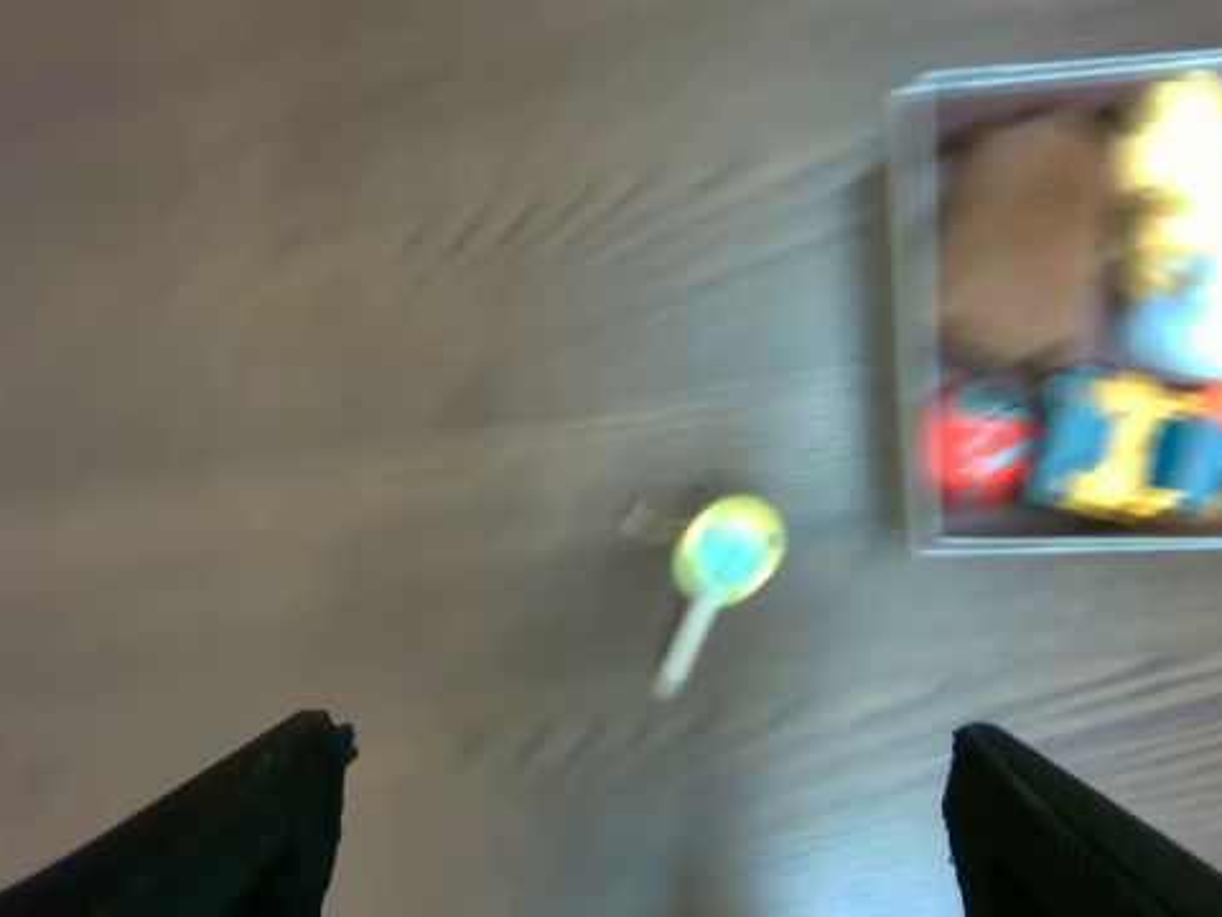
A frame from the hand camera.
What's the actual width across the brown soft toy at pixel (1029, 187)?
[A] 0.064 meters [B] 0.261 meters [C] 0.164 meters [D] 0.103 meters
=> [A]
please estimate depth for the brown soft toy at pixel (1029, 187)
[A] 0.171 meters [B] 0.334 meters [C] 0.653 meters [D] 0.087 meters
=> [B]
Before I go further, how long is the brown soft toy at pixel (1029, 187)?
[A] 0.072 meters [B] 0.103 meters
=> [B]
